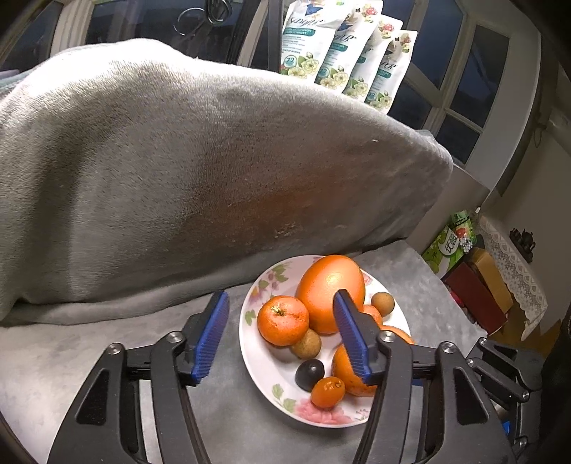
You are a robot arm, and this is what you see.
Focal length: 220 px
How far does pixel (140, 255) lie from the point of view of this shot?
approx. 5.2 inches

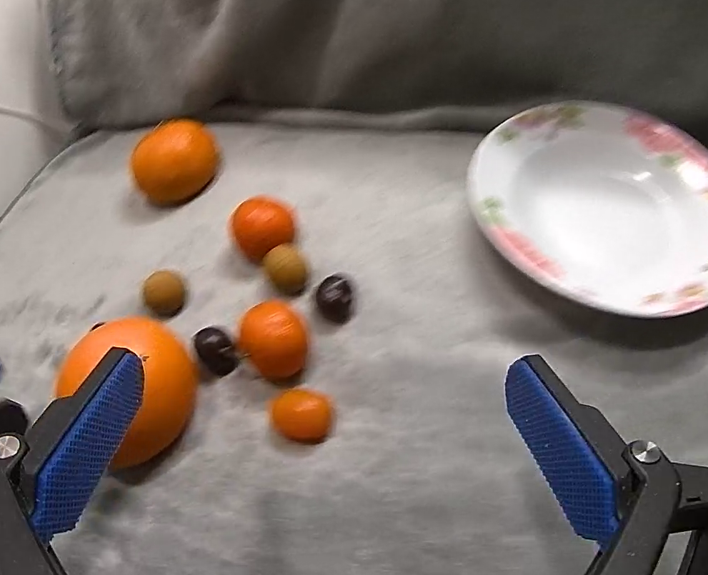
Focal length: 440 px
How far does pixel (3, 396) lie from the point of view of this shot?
approx. 9.0 inches

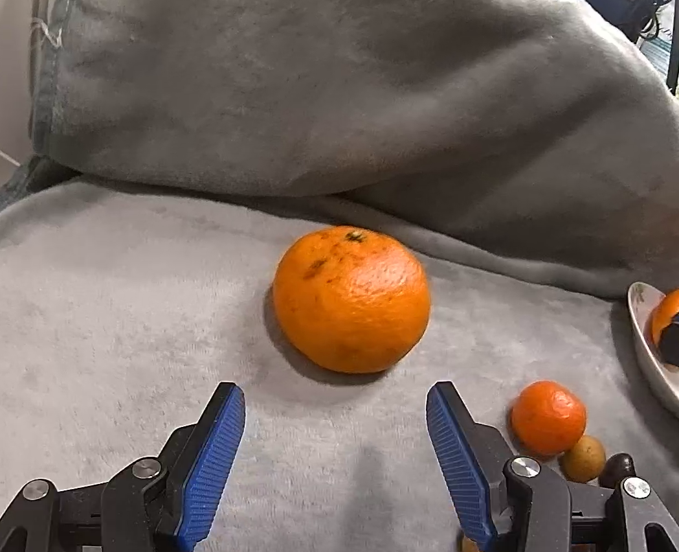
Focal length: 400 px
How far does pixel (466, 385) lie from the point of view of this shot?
approx. 7.5 inches

